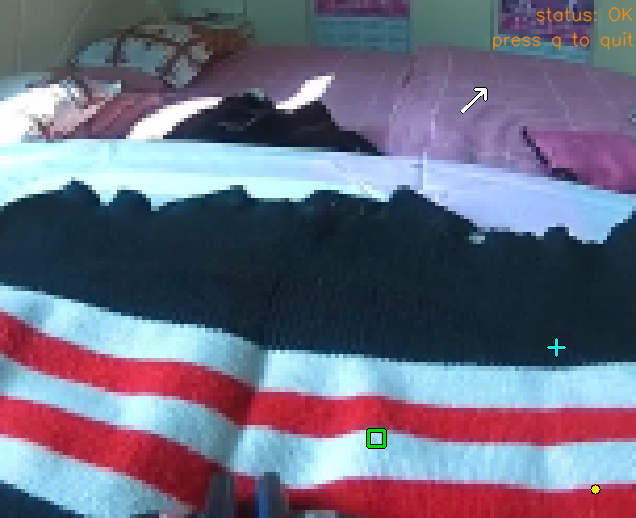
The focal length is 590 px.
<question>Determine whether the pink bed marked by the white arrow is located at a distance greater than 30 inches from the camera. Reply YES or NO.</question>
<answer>YES.</answer>
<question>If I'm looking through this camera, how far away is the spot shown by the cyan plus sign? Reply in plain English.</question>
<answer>The camera is 7.6 inches from the spot shown by the cyan plus sign.</answer>
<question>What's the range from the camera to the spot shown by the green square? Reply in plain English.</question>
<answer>Approximately 6.2 inches.</answer>
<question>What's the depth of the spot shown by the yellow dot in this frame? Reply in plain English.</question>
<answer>5.6 inches, roughly.</answer>
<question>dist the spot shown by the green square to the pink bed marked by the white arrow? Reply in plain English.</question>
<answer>Roughly 52.4 inches in a straight line.</answer>
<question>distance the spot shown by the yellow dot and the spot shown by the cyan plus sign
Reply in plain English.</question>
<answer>Best guess: 2.4 inches.</answer>
